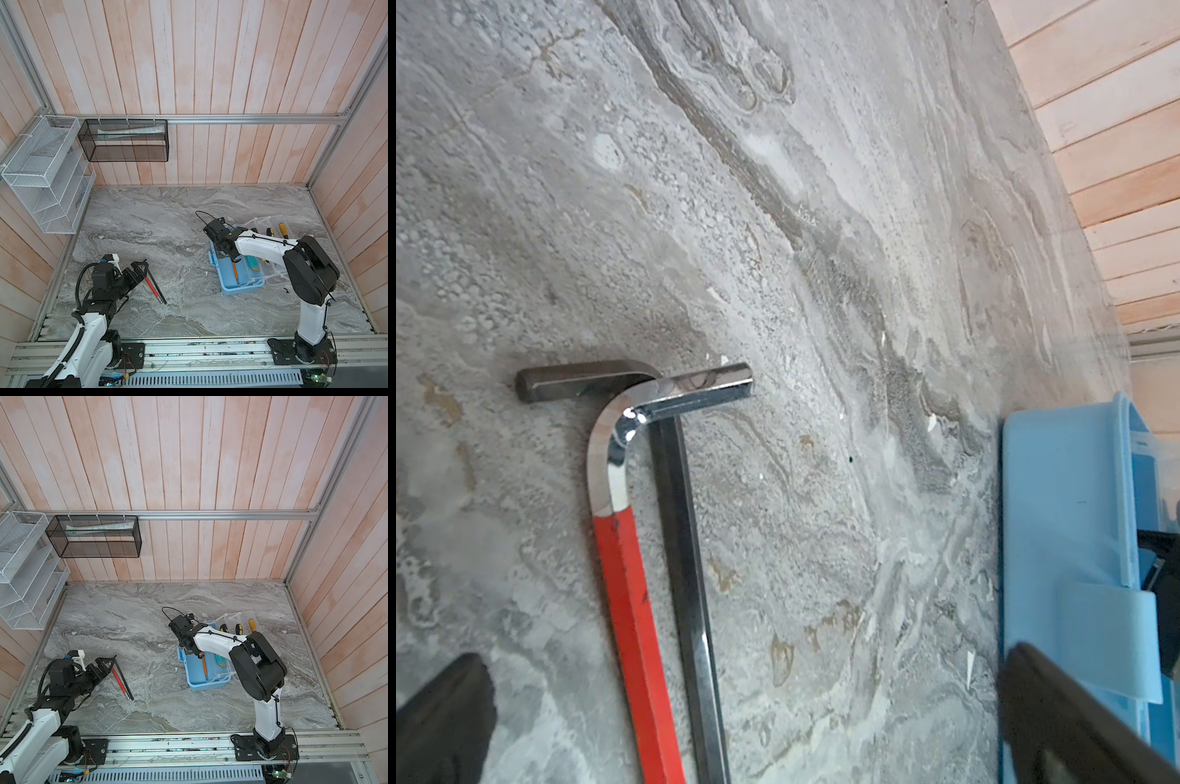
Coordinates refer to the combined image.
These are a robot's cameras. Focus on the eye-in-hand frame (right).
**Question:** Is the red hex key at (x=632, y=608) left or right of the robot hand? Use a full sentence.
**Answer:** For alignment with the red hex key at (x=632, y=608), the direction of travel is left.

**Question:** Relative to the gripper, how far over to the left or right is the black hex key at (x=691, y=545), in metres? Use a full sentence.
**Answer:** The arm's lateral step to align the jaws with the black hex key at (x=691, y=545) is 0.014 metres to the left.

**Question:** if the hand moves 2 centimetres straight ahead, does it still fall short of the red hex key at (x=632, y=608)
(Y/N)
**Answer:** Y.

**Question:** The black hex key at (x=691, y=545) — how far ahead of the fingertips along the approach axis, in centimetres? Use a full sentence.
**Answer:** Along the gripper's pointing direction, the black hex key at (x=691, y=545) lies ahead of the fingertips by 5.7 centimetres.

